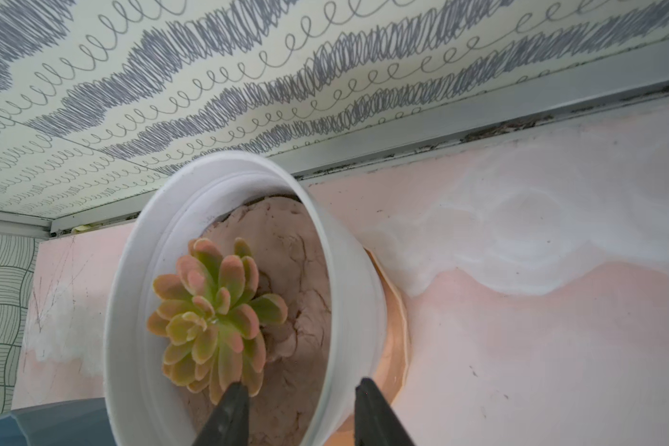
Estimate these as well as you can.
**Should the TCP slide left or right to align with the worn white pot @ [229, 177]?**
Left.

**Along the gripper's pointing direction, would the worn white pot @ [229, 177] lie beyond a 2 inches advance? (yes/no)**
Yes.

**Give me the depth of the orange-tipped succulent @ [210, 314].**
5 inches.

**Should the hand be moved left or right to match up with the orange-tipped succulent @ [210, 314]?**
Left.

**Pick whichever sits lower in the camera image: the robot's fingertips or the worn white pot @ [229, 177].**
The robot's fingertips.

